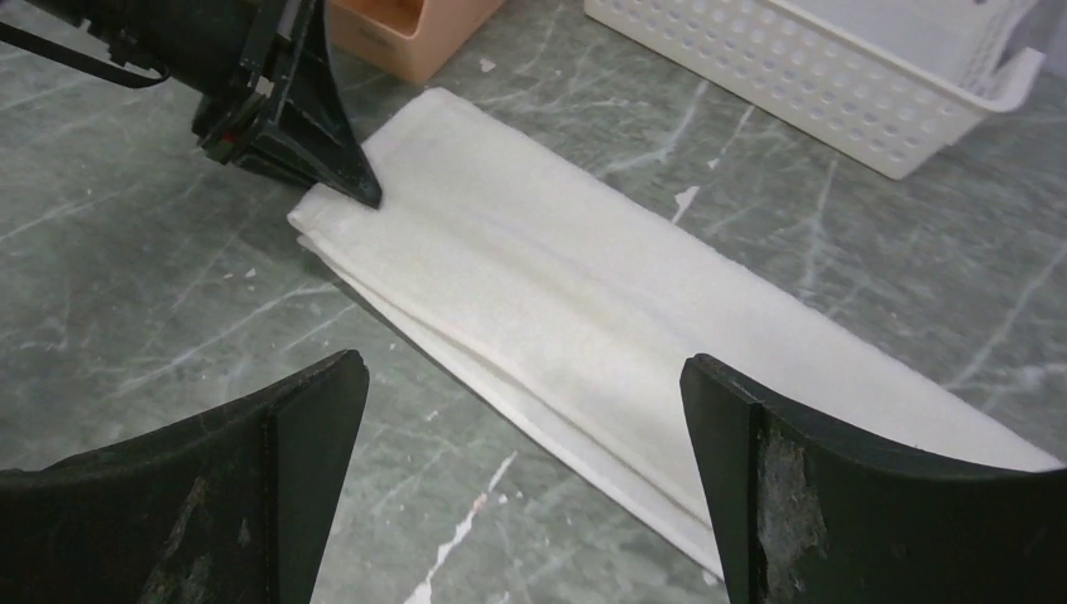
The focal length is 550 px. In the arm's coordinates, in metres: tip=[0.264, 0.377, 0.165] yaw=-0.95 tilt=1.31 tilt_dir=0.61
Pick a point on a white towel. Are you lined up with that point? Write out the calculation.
White towel: at (561, 296)
Where the gripper would land if lowered straight down: (521, 461)
Gap right in the image ~ 0.023 m
Gap up in the image ~ 0.098 m
Image right, in the arm's axes = (cos(yaw), sin(yaw)) = (cos(-0.95), sin(-0.95)) = (0.582, -0.813)
Image up, in the arm's axes = (-sin(yaw), cos(yaw)) = (0.813, 0.582)
Move = gap right * image right + gap up * image up = 0.023 * (0.582, -0.813) + 0.098 * (0.813, 0.582) = (0.093, 0.038) m
Goal = tip + move = (0.264, 0.377) + (0.093, 0.038) = (0.357, 0.415) m
Distance to move = sqrt(0.093**2 + 0.038**2) = 0.100 m
Lined up (within 0.02 m)? 0.100 >= 0.02, so no
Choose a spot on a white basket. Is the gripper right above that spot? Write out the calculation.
White basket: at (887, 112)
Where the gripper would land if lowered straight down: (521, 461)
Gap right in the image ~ 0.227 m
Gap up in the image ~ 0.207 m
Image right, in the arm's axes = (cos(yaw), sin(yaw)) = (cos(-0.95), sin(-0.95)) = (0.582, -0.813)
Image up, in the arm's axes = (-sin(yaw), cos(yaw)) = (0.813, 0.582)
Move = gap right * image right + gap up * image up = 0.227 * (0.582, -0.813) + 0.207 * (0.813, 0.582) = (0.300, -0.064) m
Goal = tip + move = (0.264, 0.377) + (0.300, -0.064) = (0.564, 0.313) m
Distance to move = sqrt(0.300**2 + (-0.064)**2) = 0.307 m
Lined up (within 0.02 m)? 0.307 >= 0.02, so no
